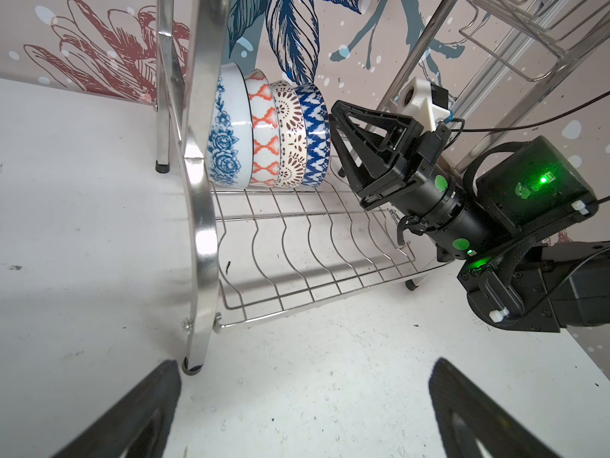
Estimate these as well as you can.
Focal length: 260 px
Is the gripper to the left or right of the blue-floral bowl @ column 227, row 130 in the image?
right

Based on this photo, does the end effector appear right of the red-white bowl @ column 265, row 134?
yes

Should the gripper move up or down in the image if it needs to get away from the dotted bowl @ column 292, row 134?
down

